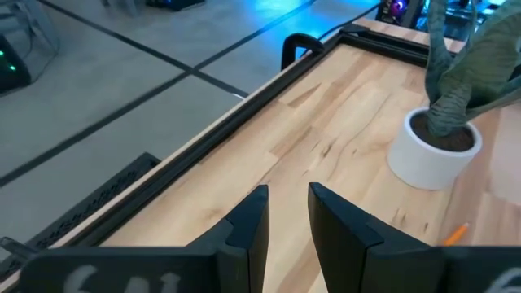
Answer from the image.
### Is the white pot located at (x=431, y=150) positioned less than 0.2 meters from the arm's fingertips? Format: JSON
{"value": false}

